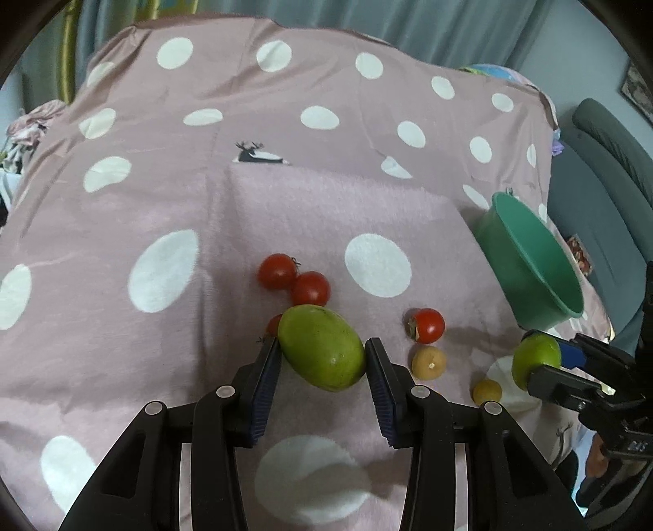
What's the depth to pixel (412,162)?
Answer: 39.0 centimeters
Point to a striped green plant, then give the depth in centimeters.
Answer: Can't see any striped green plant
Find a small yellow fruit and give the pixel.
Answer: (487,391)
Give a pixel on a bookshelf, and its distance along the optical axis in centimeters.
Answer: No bookshelf visible
Is a small tan round fruit in the frame? Write 1 for yes and 0 for no.
Answer: 1
Where in the image do you see the pink polka-dot blanket, and how far from the camera (in centimeters)?
Answer: (172,196), 19.6 centimeters
